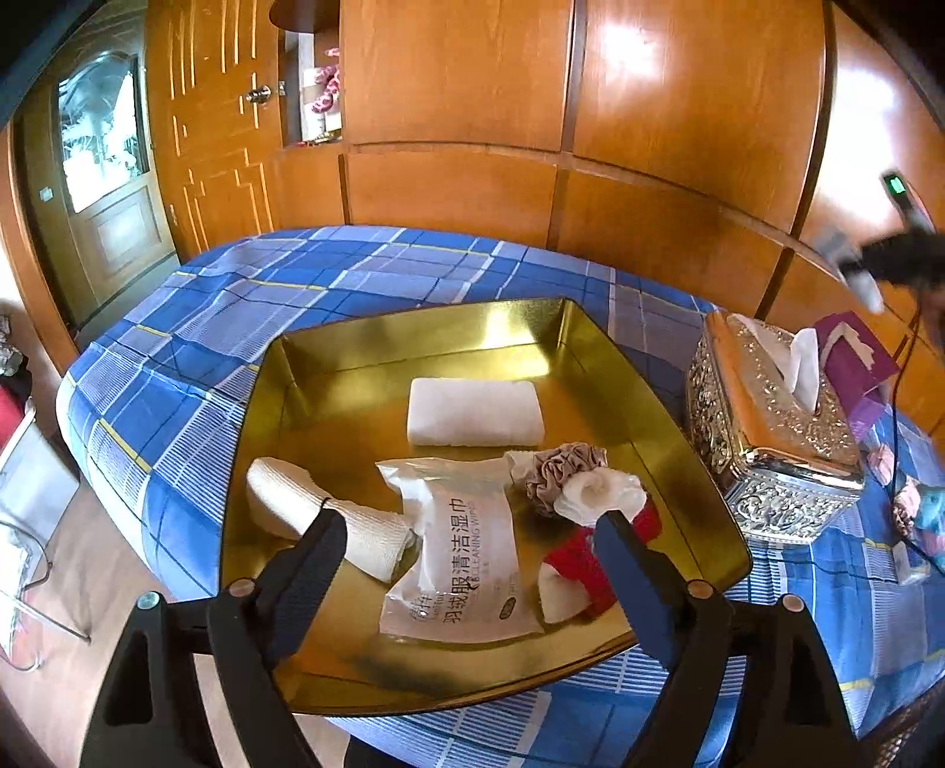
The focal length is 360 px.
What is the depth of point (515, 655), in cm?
16.7
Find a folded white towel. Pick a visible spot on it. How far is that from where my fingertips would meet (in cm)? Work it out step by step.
Where the fingertips would meet: pixel (468, 507), depth ≈ 13.1 cm
Folded white towel: pixel (476, 412), depth ≈ 26.4 cm
Ahead = object depth − fingertip depth = 26.4 − 13.1 = 13.3 cm
Right of the fingertips ≈ 0.5 cm
Down from the fingertips ≈ -3.5 cm
Total distance = √(ahead² + right² + down²) = √(13.3² + 0.5² + (-3.5)²) = 13.8 cm
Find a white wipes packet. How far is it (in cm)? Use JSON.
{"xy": [461, 550], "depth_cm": 16.6}
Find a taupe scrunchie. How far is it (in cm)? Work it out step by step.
Position in the image: (561, 473)
Opposite edges: (530, 498), (586, 443)
Size in the image = √((586 − 530)² + (498 − 443)²) = 78 px
Physical size ≈ 4.6 cm
Distance = focal length × physical size / size in the image = 360 × 4.6 / 78 = 21.2 cm
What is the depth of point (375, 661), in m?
0.161
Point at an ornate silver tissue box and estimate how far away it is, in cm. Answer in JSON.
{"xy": [768, 438], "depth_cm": 15.2}
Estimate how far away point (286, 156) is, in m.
0.545
